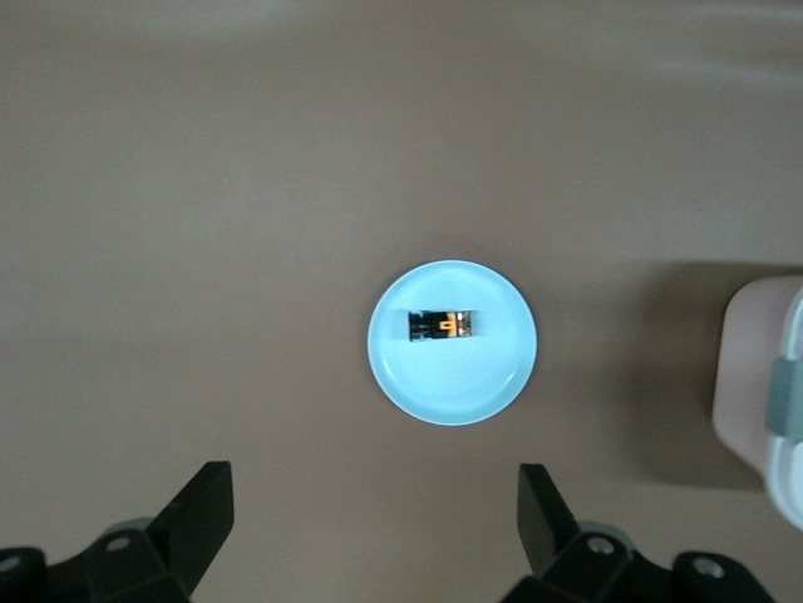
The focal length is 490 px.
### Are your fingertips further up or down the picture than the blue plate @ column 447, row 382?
In the picture, the fingertips appear further down.

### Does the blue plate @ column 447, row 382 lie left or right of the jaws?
Looks like right.

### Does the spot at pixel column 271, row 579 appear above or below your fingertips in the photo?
The spot at pixel column 271, row 579 appears below the fingertips in the photo.

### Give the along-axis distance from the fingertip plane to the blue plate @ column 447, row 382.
Something like 39 cm.

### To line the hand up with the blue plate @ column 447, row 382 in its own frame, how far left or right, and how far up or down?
The gripper should go 6 cm to the right and 6 cm down.

